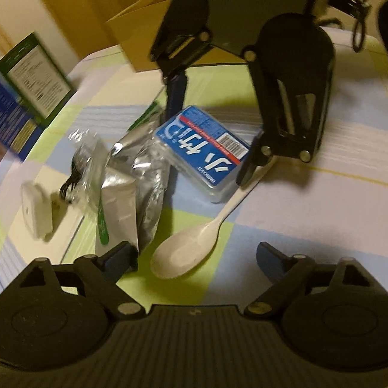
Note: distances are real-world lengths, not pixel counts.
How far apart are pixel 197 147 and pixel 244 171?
4.5 centimetres

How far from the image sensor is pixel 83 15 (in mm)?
509

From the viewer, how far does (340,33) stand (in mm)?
291

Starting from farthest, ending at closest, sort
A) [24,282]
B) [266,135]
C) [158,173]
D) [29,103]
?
[29,103] > [158,173] > [266,135] > [24,282]

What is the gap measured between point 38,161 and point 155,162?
0.938ft

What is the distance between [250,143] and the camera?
22.2 cm

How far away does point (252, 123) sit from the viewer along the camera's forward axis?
0.770 ft

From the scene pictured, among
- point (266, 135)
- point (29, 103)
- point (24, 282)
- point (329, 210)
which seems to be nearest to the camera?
point (24, 282)

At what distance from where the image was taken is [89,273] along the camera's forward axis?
0.263ft

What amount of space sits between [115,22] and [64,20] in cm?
42.8

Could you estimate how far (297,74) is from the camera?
0.103m

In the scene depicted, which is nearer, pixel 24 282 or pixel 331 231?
pixel 24 282

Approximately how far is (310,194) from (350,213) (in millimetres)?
41

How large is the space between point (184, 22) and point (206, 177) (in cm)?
12.8

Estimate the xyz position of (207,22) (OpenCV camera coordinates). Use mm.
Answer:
(10, -122, 123)

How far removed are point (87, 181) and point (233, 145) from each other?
140 mm

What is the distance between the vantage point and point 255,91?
5.06 inches

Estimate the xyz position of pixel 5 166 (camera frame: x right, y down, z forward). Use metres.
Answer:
(-0.471, -0.065, 0.403)

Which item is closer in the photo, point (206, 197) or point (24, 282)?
point (24, 282)

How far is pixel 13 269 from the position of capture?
237 millimetres

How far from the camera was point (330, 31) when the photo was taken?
30.0cm

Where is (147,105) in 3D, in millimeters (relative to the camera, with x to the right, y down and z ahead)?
(-71, -133, 313)

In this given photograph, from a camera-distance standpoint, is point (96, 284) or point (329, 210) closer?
point (96, 284)
